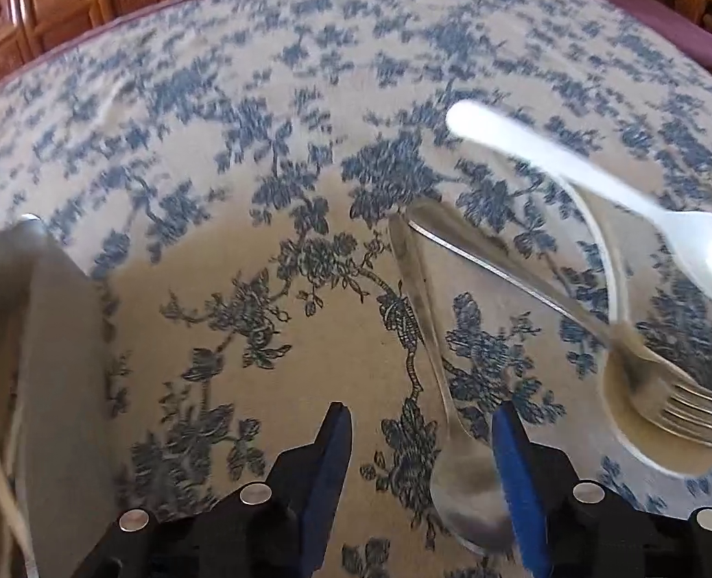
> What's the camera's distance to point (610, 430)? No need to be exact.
Somewhere near 0.13 metres.
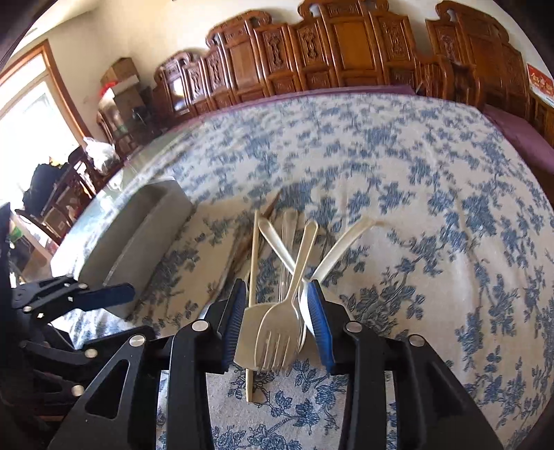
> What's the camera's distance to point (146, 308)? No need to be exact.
Somewhere near 0.21 metres.
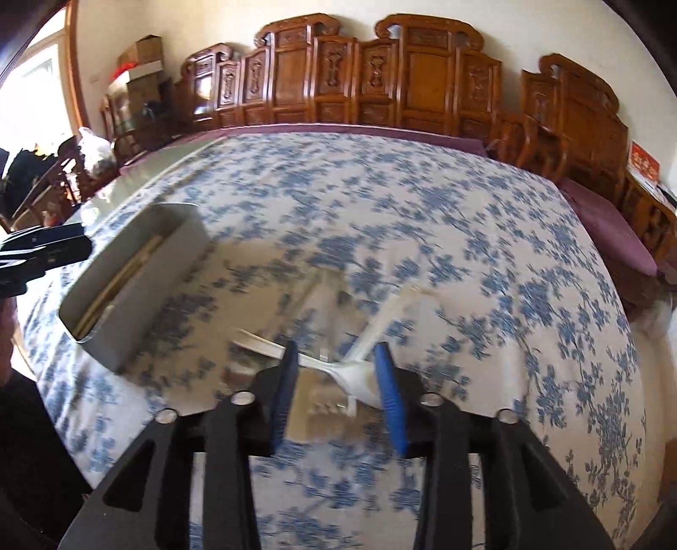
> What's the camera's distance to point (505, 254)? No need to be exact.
Somewhere near 0.27 metres.
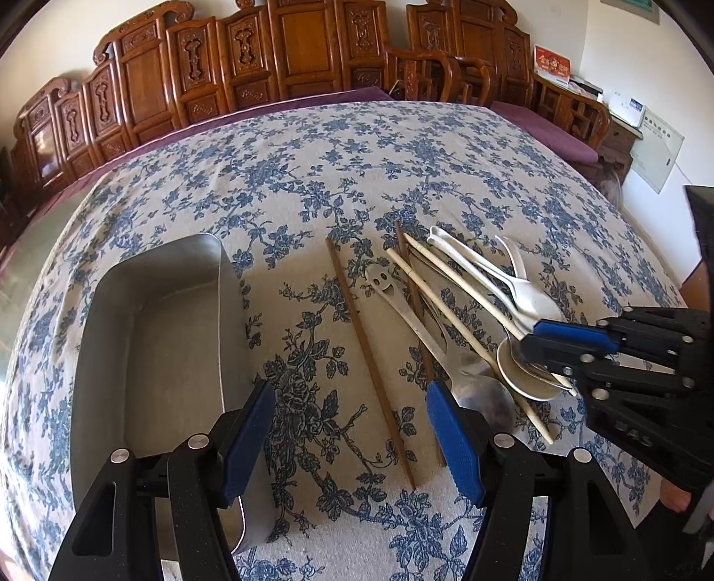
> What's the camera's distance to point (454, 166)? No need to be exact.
Somewhere near 0.35 metres.
